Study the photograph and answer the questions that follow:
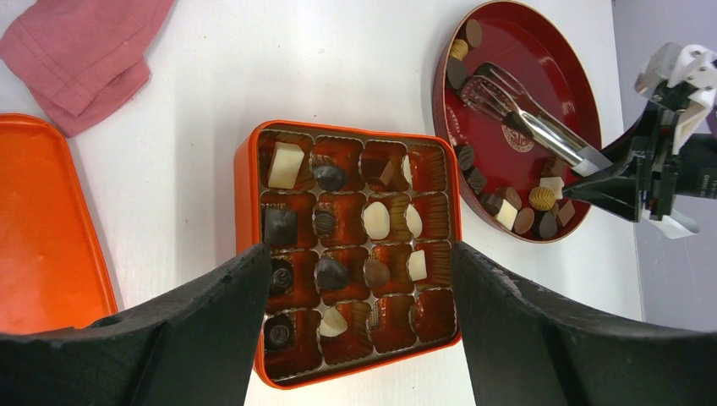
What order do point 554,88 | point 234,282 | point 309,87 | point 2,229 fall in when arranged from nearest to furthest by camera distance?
point 234,282
point 2,229
point 309,87
point 554,88

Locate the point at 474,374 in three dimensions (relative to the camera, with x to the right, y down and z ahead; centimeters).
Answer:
(3.5, 5.4, 11.7)

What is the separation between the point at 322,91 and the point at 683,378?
0.325m

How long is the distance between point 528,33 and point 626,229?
1.159 feet

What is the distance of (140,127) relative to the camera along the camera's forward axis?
0.850 ft

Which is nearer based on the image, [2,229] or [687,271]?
[2,229]

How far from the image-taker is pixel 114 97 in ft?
0.814

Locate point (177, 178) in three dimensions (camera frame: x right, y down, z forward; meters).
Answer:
(-0.138, -0.019, 0.268)

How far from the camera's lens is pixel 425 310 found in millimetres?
316

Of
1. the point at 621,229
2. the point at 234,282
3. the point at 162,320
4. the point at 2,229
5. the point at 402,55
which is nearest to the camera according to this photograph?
the point at 162,320

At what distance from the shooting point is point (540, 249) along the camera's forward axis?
0.471 metres

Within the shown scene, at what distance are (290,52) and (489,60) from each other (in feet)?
0.841

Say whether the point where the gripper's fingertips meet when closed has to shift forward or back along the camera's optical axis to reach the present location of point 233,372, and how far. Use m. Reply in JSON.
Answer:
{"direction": "back", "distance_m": 0.045}

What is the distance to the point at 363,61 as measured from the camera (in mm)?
360

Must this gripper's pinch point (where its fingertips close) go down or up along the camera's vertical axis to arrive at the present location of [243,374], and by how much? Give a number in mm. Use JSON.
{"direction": "down", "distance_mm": 34}

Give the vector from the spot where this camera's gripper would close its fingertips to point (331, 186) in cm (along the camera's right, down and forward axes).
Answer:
(-2.4, -3.3, 14.6)

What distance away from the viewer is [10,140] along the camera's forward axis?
22.0 cm

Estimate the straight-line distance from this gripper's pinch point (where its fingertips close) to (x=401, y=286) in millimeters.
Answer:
180

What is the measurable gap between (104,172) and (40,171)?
1.29 inches

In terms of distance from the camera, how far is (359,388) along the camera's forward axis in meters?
0.326

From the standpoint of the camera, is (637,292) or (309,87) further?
(637,292)

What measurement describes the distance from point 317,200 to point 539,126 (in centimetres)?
24.6

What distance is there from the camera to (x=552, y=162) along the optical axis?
0.470 metres

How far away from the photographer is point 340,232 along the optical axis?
305 millimetres

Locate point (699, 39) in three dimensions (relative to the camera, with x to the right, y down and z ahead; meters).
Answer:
(0.556, -0.274, 0.602)

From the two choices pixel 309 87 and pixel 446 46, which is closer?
pixel 309 87

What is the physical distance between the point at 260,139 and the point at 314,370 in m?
0.167
